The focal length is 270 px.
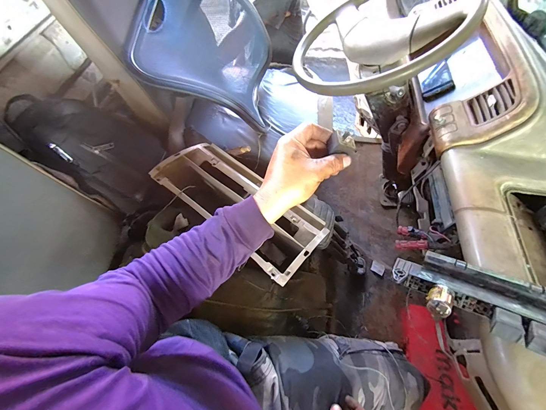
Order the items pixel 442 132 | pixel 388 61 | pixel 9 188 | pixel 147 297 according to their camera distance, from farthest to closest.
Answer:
pixel 388 61
pixel 442 132
pixel 9 188
pixel 147 297

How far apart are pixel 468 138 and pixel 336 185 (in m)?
0.609

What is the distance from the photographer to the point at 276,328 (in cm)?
62.6

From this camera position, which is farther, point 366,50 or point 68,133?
point 366,50

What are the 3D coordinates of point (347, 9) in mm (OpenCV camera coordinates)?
(208, -542, 739)

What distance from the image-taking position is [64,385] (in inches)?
6.64

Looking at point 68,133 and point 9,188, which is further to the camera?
point 68,133

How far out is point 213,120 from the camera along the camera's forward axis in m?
0.835

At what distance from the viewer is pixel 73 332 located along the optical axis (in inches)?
7.75

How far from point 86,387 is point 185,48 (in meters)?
0.802

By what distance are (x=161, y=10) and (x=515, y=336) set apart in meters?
0.935

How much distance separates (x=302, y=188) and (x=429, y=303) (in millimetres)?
264

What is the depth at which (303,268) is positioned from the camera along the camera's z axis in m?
0.768

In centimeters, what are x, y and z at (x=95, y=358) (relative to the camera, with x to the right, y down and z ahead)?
(-13.1, 11.4, 19.8)

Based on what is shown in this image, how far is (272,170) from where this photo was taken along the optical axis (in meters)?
0.363

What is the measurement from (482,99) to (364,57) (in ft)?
0.975

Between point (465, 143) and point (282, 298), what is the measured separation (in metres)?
0.521

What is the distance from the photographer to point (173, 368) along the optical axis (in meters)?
0.365

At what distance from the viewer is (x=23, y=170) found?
45.4cm

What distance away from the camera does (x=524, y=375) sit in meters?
0.360

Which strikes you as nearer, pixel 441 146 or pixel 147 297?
pixel 147 297

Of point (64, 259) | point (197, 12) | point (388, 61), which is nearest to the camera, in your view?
point (64, 259)

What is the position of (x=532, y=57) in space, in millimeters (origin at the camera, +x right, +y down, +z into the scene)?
(509, -289, 523)
